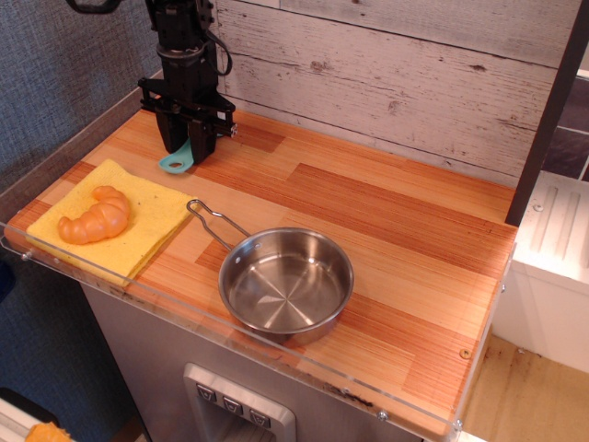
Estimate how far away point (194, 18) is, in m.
0.464
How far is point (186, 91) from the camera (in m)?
0.493
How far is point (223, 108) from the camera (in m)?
0.491
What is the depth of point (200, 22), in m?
0.460
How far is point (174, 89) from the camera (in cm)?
49.8
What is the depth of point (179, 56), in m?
0.466
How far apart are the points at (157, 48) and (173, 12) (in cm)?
3.7
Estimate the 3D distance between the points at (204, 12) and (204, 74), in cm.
5.6
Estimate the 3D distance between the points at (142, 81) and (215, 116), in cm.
7.9
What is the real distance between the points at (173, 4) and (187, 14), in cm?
2.0
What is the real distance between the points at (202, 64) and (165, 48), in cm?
3.6
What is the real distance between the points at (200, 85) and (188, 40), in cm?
4.7
